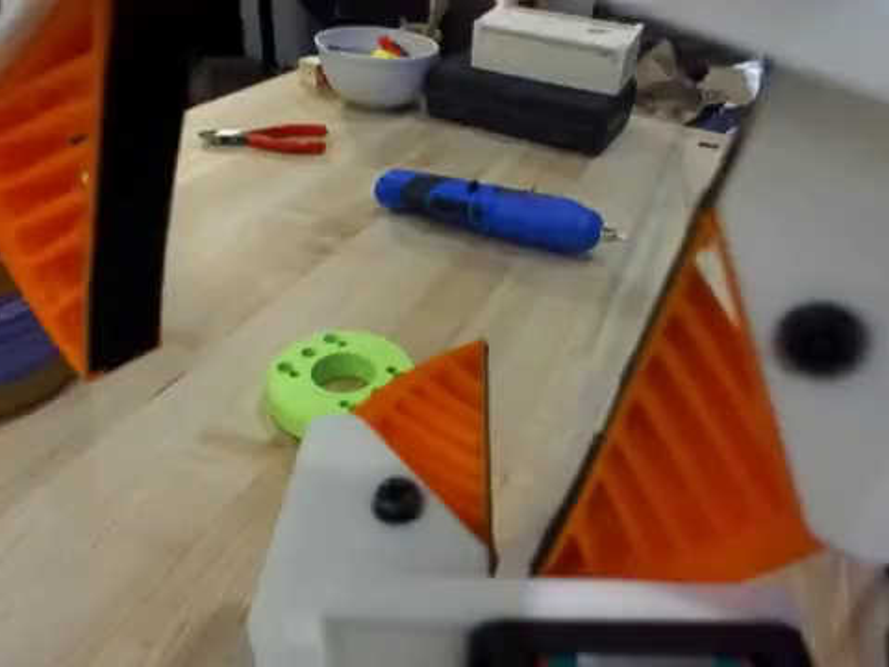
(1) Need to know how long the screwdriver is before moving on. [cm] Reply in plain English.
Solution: I'd say 20.7 centimeters.
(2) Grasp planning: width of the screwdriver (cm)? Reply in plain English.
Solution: About 4.4 centimeters, judging by the image.
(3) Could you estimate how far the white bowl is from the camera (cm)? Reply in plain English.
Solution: It's about 78.6 centimeters away.
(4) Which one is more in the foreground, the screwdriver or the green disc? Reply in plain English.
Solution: Should be the green disc.
